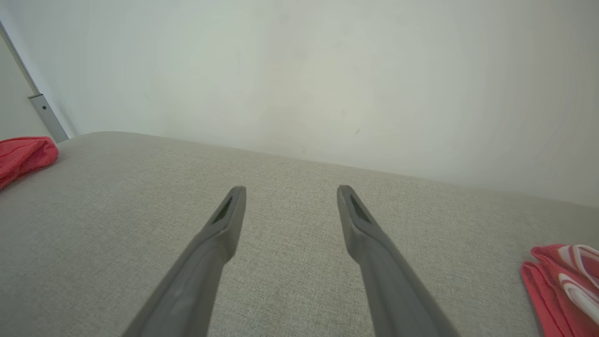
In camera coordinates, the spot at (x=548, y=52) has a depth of 296 mm.
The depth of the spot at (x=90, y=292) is 177 mm.
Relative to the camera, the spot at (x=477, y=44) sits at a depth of 321 mm.
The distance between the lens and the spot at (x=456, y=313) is 161 mm.
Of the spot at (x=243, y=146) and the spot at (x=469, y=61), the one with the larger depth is the spot at (x=243, y=146).
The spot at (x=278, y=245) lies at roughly 211 mm from the camera.
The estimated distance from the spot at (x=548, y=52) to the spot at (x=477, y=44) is 93 mm.
